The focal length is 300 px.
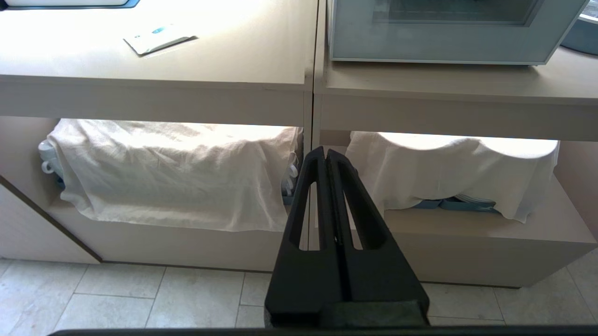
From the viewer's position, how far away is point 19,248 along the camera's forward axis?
1.17 meters

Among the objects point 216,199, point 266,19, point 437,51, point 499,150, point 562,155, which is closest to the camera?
point 437,51

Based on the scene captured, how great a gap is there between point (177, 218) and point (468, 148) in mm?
846

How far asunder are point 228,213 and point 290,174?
0.22 m

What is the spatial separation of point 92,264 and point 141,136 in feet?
2.36

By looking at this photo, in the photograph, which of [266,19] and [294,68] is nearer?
[294,68]

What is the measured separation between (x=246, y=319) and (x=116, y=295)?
1.725 ft

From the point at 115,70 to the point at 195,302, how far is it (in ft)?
3.04

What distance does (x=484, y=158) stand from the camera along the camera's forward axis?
2.562 feet

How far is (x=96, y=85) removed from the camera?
1.788 feet

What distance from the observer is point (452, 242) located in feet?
3.04

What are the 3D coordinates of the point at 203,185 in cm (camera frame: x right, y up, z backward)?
(-28.1, -3.7, -90.0)

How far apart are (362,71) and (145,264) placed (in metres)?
1.17

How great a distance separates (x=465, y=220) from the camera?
0.92m

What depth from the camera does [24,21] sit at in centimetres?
68.3

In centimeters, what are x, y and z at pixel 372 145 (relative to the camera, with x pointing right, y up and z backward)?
(20.4, 7.6, -84.8)

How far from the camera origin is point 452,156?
0.80 meters

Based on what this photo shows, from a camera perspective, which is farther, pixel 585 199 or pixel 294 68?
pixel 585 199

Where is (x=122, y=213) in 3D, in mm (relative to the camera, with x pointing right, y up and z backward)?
(-545, -125, -939)

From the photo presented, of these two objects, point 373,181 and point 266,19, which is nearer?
point 266,19

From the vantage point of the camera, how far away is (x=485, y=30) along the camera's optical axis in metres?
0.49

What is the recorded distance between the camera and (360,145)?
87.7cm

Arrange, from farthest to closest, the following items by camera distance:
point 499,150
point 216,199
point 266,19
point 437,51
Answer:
point 216,199 > point 499,150 > point 266,19 > point 437,51
